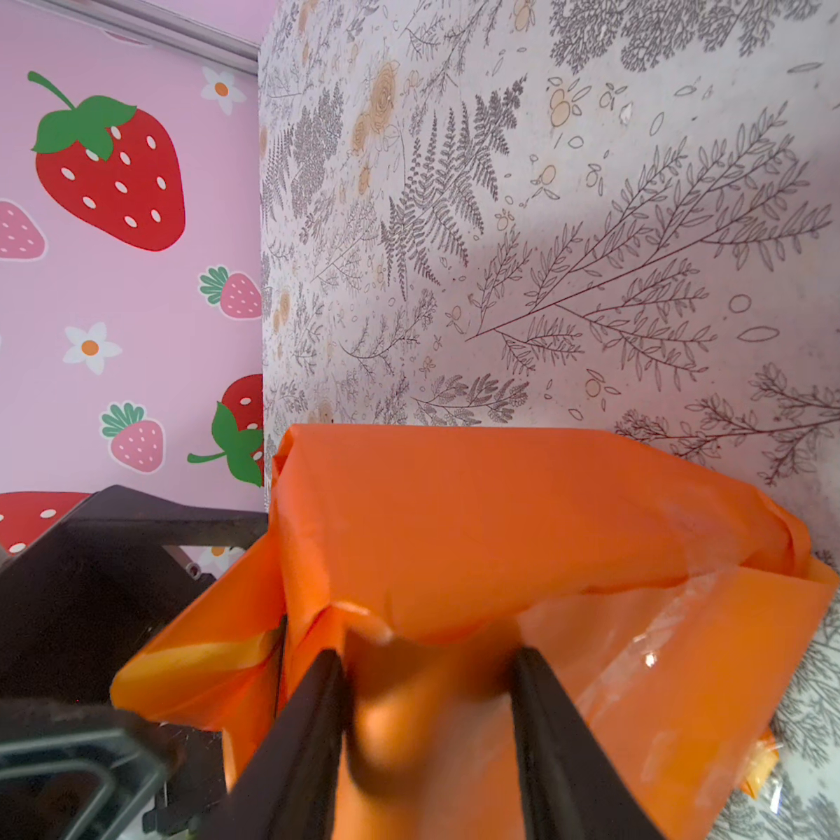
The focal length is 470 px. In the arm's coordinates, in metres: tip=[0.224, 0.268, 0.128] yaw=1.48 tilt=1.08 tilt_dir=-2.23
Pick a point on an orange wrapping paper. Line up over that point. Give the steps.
Orange wrapping paper: at (663, 552)
Going straight down, the gripper lands at: (432, 680)
Error right in the image ≈ 0.017 m
Error up in the image ≈ 0.021 m
Image right, in the arm's axes = (cos(yaw), sin(yaw)) = (cos(1.48), sin(1.48)) = (0.091, 0.996)
Image up, in the arm's axes = (-sin(yaw), cos(yaw)) = (-0.996, 0.091)
Move = error right · image right + error up · image up = 0.017 · (0.091, 0.996) + 0.021 · (-0.996, 0.091) = (-0.019, 0.019) m
Goal = tip + move = (0.224, 0.268) + (-0.019, 0.019) = (0.205, 0.287) m
Length of the move = √((-0.019)² + 0.019²) = 0.027 m
Lined up already (within 0.02 m)? 0.027 ≥ 0.02, so no
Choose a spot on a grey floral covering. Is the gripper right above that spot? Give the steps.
Grey floral covering: at (733, 232)
Going straight down, the gripper lands at: (432, 680)
Error right in the image ≈ 0.004 m
Error up in the image ≈ 0.109 m
Image right, in the arm's axes = (cos(yaw), sin(yaw)) = (cos(1.48), sin(1.48)) = (0.091, 0.996)
Image up, in the arm's axes = (-sin(yaw), cos(yaw)) = (-0.996, 0.091)
Move = error right · image right + error up · image up = 0.004 · (0.091, 0.996) + 0.109 · (-0.996, 0.091) = (-0.108, 0.014) m
Goal = tip + move = (0.224, 0.268) + (-0.108, 0.014) = (0.116, 0.282) m
Length of the move = √((-0.108)² + 0.014²) = 0.109 m
Lined up (within 0.02 m)? 0.109 ≥ 0.02, so no
